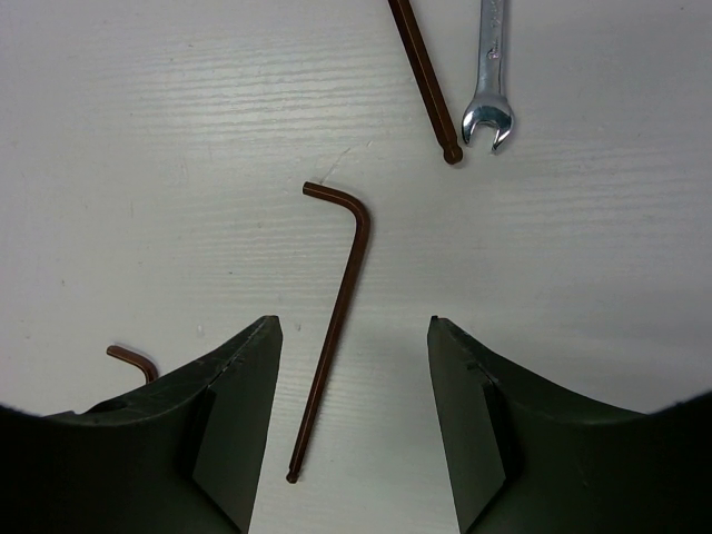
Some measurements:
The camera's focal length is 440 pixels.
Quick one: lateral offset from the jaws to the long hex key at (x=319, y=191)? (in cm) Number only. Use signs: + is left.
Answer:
1.5
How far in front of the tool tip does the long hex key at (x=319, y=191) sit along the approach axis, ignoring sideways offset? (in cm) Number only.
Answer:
6.8
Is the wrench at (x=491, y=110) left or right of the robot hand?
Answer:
right
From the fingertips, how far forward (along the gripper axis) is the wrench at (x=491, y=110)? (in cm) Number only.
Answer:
7.9
